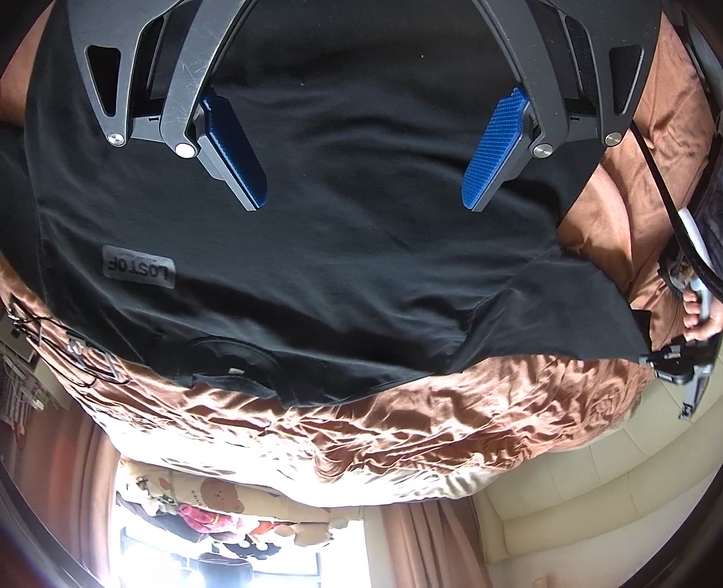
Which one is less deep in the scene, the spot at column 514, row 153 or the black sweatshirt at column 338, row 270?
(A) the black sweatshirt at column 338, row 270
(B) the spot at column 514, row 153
(B)
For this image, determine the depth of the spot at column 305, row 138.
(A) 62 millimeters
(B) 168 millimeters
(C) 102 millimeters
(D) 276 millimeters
(B)
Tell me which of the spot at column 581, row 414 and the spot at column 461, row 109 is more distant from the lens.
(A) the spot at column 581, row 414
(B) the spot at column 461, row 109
(A)
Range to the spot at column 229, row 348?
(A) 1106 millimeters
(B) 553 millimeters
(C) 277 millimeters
(C)
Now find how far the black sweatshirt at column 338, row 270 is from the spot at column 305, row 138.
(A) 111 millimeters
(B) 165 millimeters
(A)
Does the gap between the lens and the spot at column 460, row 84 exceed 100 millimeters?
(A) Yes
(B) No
(A)
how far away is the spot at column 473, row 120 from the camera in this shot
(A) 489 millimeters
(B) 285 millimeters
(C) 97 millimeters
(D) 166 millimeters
(D)
